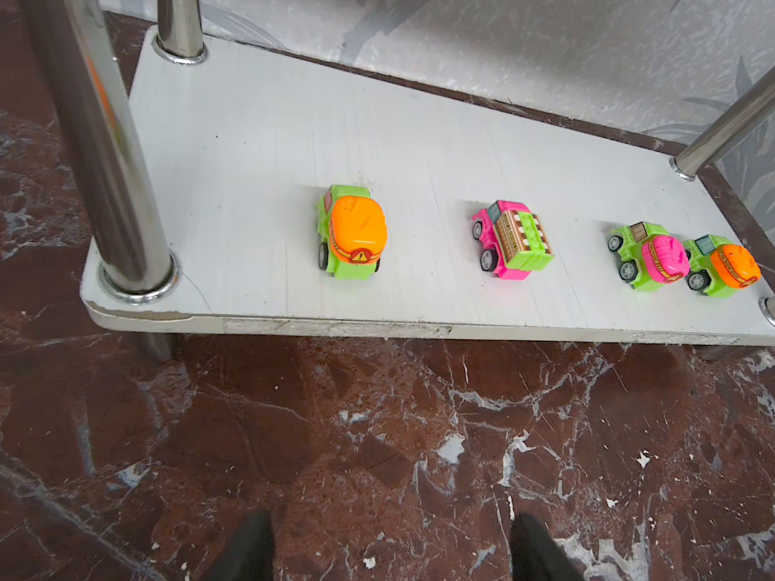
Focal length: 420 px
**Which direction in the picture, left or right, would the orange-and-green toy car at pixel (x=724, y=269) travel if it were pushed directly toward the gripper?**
Left

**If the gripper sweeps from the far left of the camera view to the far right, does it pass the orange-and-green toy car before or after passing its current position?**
After

